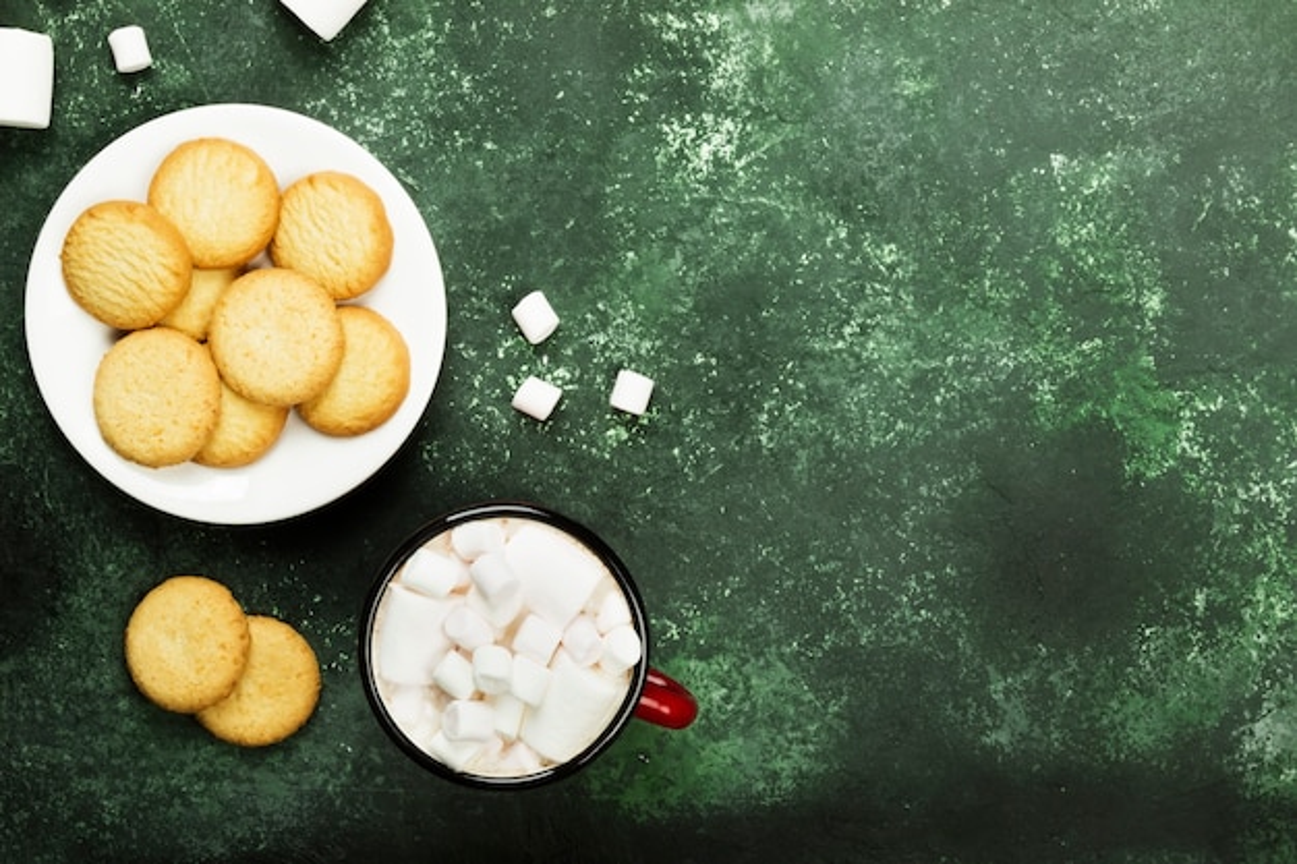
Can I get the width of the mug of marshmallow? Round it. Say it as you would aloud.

Ten centimetres.

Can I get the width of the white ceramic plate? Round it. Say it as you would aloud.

Sixteen centimetres.

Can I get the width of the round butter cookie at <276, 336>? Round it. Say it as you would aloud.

Five centimetres.

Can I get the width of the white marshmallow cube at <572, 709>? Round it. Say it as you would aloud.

Two centimetres.

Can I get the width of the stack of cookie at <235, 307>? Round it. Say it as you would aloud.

Twelve centimetres.

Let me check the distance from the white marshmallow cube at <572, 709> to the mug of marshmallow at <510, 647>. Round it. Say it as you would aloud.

Three centimetres.

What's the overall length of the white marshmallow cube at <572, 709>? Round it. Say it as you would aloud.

Four centimetres.

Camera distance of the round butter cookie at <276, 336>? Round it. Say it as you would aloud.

Eighty centimetres.

